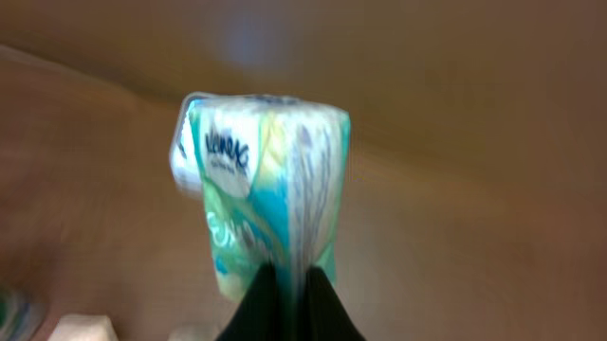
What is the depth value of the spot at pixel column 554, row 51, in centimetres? 29.9 centimetres
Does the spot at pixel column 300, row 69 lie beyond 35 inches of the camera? no
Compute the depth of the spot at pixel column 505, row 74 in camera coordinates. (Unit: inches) 13.2 inches
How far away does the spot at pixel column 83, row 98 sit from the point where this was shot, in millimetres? 550 millimetres
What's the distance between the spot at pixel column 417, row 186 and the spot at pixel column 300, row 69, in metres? 0.276 metres
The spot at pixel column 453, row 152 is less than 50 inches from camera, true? yes
